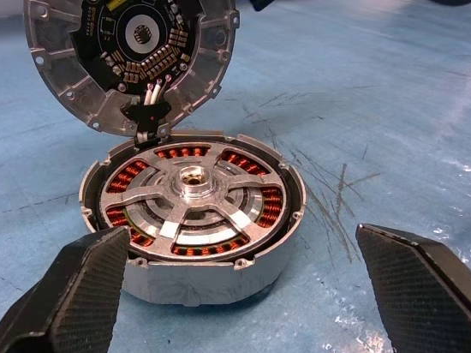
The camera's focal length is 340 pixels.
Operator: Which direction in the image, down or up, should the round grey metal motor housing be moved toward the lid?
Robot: up
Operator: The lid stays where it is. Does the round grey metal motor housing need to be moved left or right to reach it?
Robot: left
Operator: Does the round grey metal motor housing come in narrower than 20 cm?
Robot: Yep
